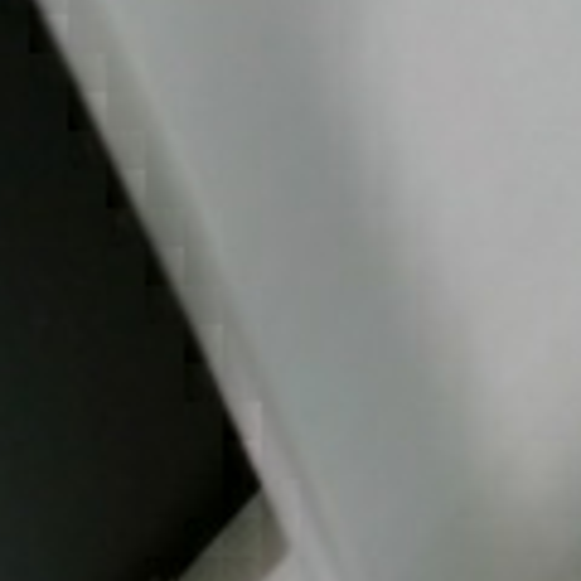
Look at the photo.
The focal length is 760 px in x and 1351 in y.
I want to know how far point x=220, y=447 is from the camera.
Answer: 23.2 centimetres
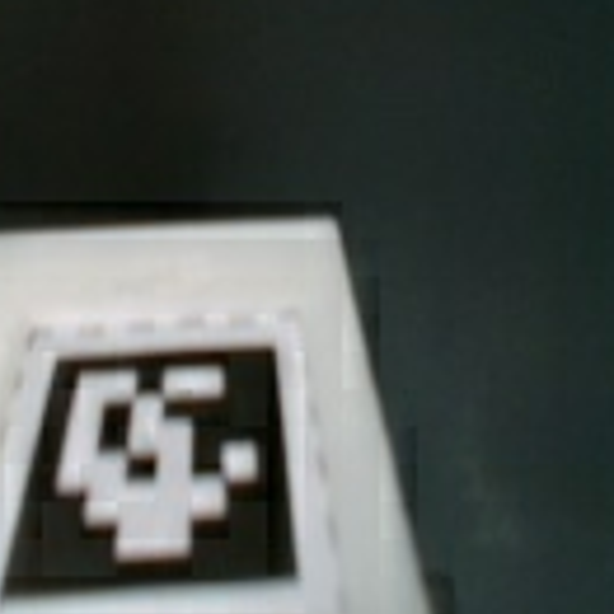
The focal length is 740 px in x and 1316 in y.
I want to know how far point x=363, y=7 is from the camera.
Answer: 12.4 centimetres
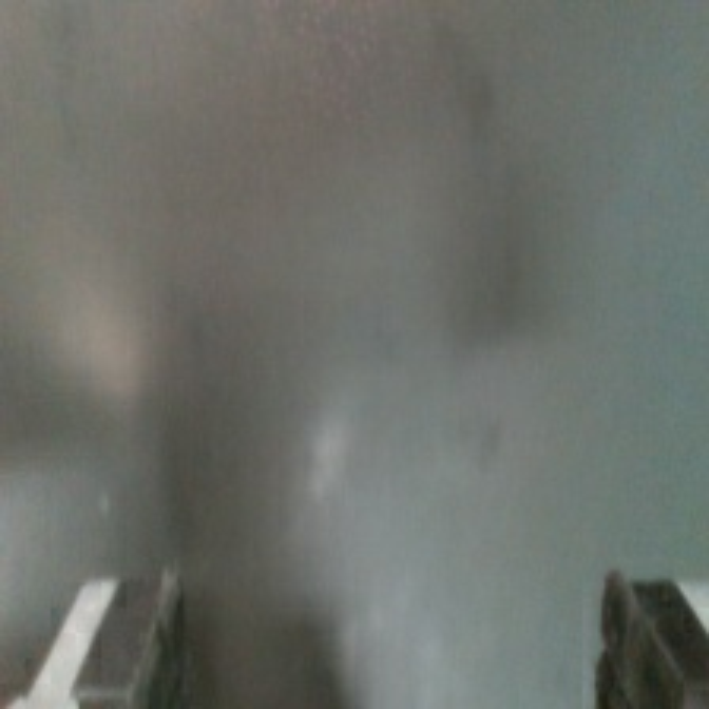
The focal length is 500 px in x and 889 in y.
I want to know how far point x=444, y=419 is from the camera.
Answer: 10.6 centimetres
